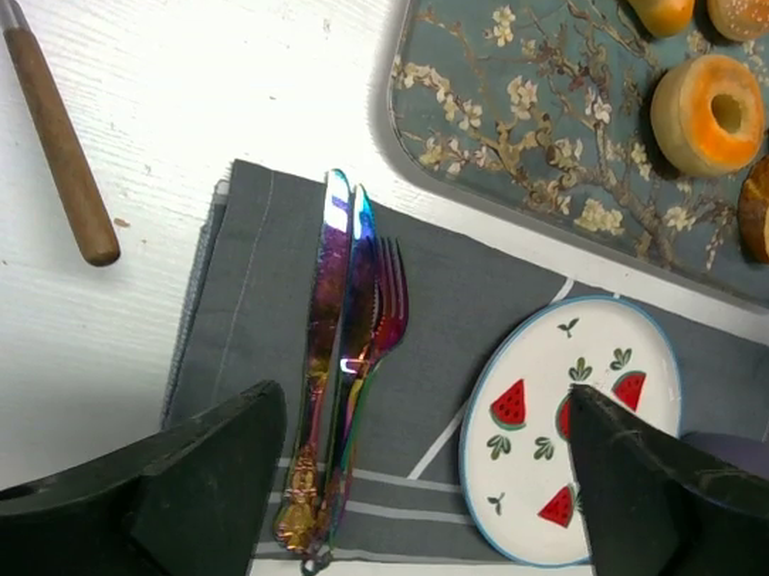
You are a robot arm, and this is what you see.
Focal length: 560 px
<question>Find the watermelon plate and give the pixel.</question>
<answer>(546, 413)</answer>
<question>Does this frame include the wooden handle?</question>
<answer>yes</answer>
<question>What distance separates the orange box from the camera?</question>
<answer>not in view</answer>
